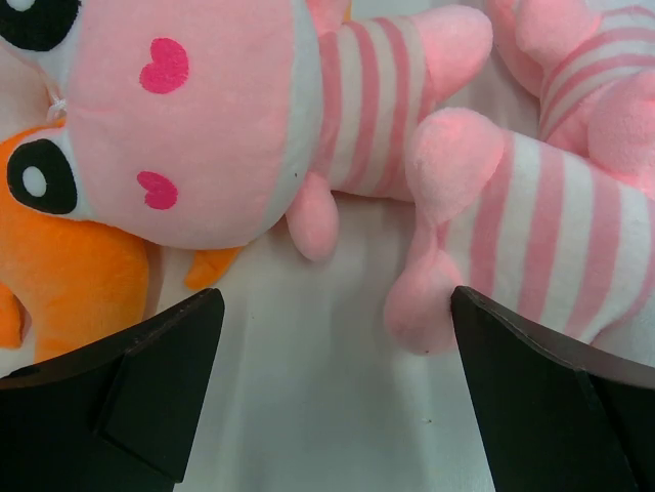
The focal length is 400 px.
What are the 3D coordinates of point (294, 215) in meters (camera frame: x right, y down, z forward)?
(-0.018, -0.014, 0.184)

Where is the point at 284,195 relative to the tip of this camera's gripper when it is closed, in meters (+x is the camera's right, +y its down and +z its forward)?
(-0.020, -0.039, 0.006)

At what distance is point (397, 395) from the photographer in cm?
18.3

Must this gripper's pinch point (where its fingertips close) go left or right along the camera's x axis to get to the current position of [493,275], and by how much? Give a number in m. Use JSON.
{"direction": "right", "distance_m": 0.059}

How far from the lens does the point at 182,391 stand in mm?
113

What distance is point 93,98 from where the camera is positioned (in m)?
0.129

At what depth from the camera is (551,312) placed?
14.4 cm

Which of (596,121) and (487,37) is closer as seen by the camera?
(596,121)

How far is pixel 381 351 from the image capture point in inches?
7.55

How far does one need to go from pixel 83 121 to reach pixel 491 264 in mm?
152

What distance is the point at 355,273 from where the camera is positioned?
0.691ft

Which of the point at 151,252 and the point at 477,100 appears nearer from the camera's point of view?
the point at 151,252

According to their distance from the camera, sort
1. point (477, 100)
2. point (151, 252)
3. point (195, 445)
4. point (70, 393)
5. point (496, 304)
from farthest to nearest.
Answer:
point (477, 100) > point (151, 252) > point (195, 445) > point (496, 304) > point (70, 393)

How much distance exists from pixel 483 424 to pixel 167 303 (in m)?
0.157

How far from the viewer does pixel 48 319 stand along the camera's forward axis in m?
0.167

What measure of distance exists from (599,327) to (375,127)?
0.116 metres

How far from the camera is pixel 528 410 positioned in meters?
0.089

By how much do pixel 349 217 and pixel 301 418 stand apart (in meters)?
0.107

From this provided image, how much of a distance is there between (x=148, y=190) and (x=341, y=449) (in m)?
0.132

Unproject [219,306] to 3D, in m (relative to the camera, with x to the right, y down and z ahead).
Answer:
(-0.042, 0.022, 0.148)

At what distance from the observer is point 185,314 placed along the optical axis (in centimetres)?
11.6

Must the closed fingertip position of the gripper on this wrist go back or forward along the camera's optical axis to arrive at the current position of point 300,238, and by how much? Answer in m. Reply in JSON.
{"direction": "forward", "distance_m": 0.036}

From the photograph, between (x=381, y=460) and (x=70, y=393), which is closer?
(x=70, y=393)

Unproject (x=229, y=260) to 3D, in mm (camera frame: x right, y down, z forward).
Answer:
(-53, 7, 205)

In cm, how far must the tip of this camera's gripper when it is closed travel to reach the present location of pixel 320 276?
6.1

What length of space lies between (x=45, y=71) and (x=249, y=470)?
0.556 ft

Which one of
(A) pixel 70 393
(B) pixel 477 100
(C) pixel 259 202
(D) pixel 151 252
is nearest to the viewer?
(A) pixel 70 393
